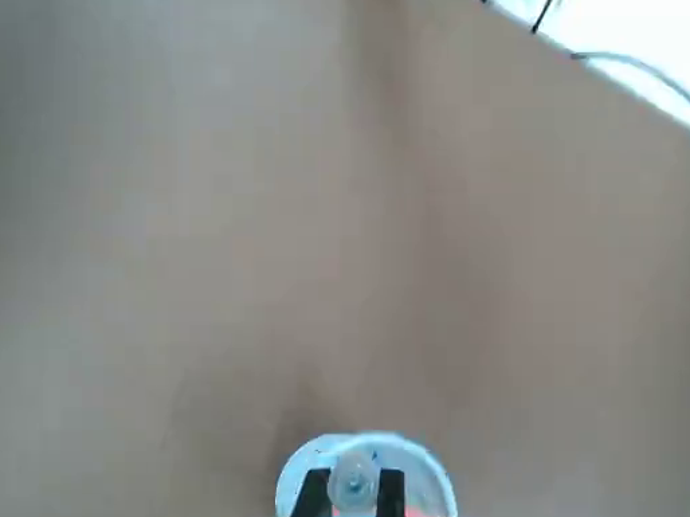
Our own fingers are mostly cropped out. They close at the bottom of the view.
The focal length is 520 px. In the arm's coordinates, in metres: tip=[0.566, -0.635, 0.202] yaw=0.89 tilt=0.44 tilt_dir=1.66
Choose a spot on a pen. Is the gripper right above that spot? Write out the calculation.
Pen: at (353, 484)
Spot straight below the gripper: (357, 498)
Gap right in the image ≈ -0.002 m
Gap up in the image ≈ 0.005 m
Image right, in the arm's axes = (cos(yaw), sin(yaw)) = (cos(0.89), sin(0.89)) = (0.629, 0.777)
Image up, in the arm's axes = (-sin(yaw), cos(yaw)) = (-0.777, 0.629)
Move = gap right · image right + gap up · image up = -0.002 · (0.629, 0.777) + 0.005 · (-0.777, 0.629) = (-0.005, 0.002) m
Goal = tip + move = (0.566, -0.635) + (-0.005, 0.002) = (0.561, -0.633) m
Distance to move = √((-0.005)² + 0.002²) = 0.005 m
Lined up (within 0.02 m)? 0.005 < 0.02, so yes
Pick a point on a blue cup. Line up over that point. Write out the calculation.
Blue cup: at (431, 492)
Spot straight below the gripper: (357, 498)
Gap right in the image ≈ 0.046 m
Gap up in the image ≈ -0.006 m
Image right, in the arm's axes = (cos(yaw), sin(yaw)) = (cos(0.89), sin(0.89)) = (0.629, 0.777)
Image up, in the arm's axes = (-sin(yaw), cos(yaw)) = (-0.777, 0.629)
Move = gap right · image right + gap up · image up = 0.046 · (0.629, 0.777) + (-0.006) · (-0.777, 0.629) = (0.034, 0.032) m
Goal = tip + move = (0.566, -0.635) + (0.034, 0.032) = (0.600, -0.603) m
Distance to move = √(0.034² + 0.032²) = 0.047 m
Lined up before the move (within 0.02 m)? 0.047 ≥ 0.02, so no
